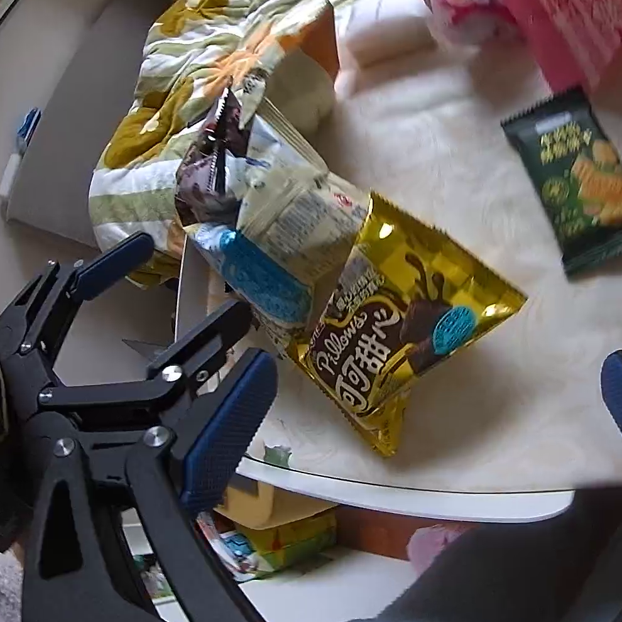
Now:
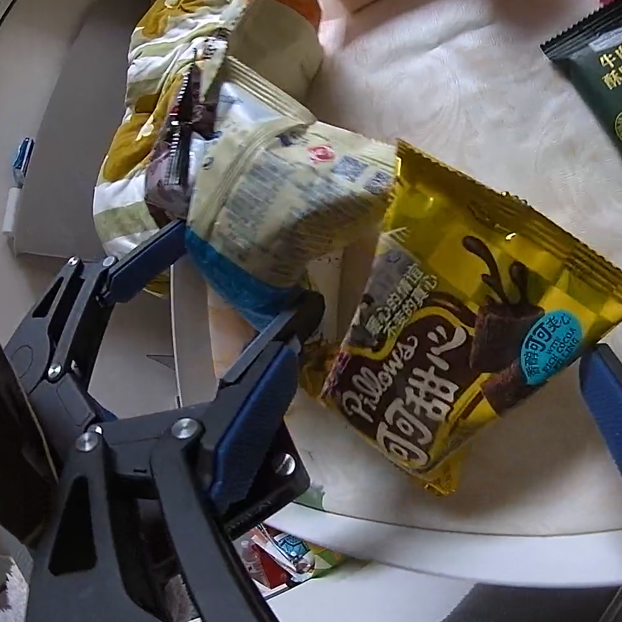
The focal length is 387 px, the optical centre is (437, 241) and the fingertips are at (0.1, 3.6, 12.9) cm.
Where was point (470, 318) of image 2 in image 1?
[403, 306]
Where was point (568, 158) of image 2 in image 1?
[507, 210]
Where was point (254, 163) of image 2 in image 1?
[301, 196]
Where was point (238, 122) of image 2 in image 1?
[284, 161]
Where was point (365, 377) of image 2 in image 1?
[332, 340]
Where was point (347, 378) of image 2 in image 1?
[321, 341]
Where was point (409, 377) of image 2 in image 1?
[359, 340]
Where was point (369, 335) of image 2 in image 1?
[337, 310]
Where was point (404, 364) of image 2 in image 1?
[356, 330]
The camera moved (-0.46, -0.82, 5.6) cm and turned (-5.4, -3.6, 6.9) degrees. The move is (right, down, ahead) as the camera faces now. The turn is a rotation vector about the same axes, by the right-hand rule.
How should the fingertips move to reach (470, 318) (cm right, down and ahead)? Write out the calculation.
Same point in image 1: (403, 306)
Lens distortion: small
Without the rotation = (403, 306) rotated by (5.4, 3.6, -6.9) degrees = (433, 271)
Disparity in y = 271 − 318 = -47 px
Pixels from centre = 271 − 241 = 30 px
Depth = (focal length × move down − pixels from centre × move ahead) ÷ disparity = (387 × (-0.82) − 30 × 5.6) ÷ (-47) = (-317.34 − 168) ÷ (-47) = -485.34 ÷ (-47) = 10.3 cm
Right of the camera = (x − centre x) × depth ÷ focal length = (470 − 437) × 10.3 ÷ 387 = 0.9 cm
Down from the camera = (y − centre y) × depth ÷ focal length = (318 − 241) × 10.3 ÷ 387 = 2.0 cm
Offset = (right, down, depth) − fingertips = (0.9, 2.0, 10.3) − (0.1, 3.6, 12.9) = (0.8, -1.6, -2.6) cm
Between the fingers? no
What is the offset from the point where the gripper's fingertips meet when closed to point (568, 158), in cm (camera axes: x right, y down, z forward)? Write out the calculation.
Same point in image 1: (507, 210)
Lens distortion: too large to triangulate
Depth by eye ≈ 13.9 cm
Right of the camera ≈ 5.0 cm
Down from the camera ≈ -3.2 cm
Offset = (right, down, depth) − fingertips = (5.0, -3.2, 13.9) − (0.1, 3.6, 12.9) = (4.9, -6.8, 1.0) cm
Between the fingers? no
